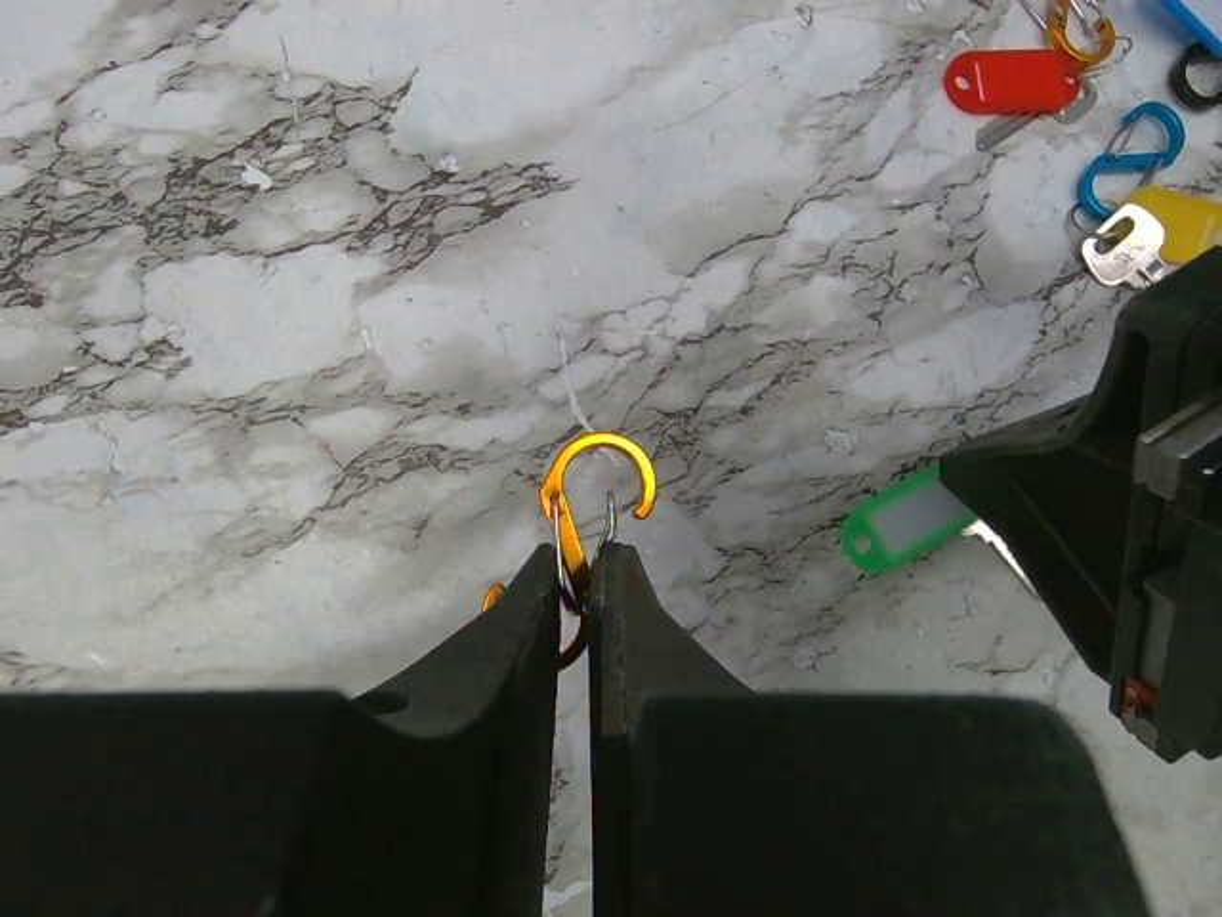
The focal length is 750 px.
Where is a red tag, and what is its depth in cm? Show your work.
Location: (986, 81)
Edge pixels: (1012, 50), (1012, 113)
Span in the image = 113 - 50 = 63 px
Physical span ≈ 2.2 cm
Distance from the camera = focal length · physical span / span in the image = 750 · 2.2 / 63 = 26.2 cm
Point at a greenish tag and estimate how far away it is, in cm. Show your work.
Location: (913, 516)
Edge pixels: (883, 491), (922, 554)
Span in the image = √((922 - 883)² + (554 - 491)²) = 74 px
Physical span ≈ 2.3 cm
Distance from the camera = focal length · physical span / span in the image = 750 · 2.3 / 74 = 23.3 cm
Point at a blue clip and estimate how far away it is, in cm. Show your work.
Location: (1114, 161)
Edge pixels: (1109, 141), (1148, 180)
Span in the image = √((1148 - 1109)² + (180 - 141)²) = 55 px
Physical span ≈ 2.0 cm
Distance from the camera = focal length · physical span / span in the image = 750 · 2.0 / 55 = 27.3 cm
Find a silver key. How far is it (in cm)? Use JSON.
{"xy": [1121, 249], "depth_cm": 25.3}
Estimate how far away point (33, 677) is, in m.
0.194
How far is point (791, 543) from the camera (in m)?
0.230
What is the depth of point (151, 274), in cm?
20.9
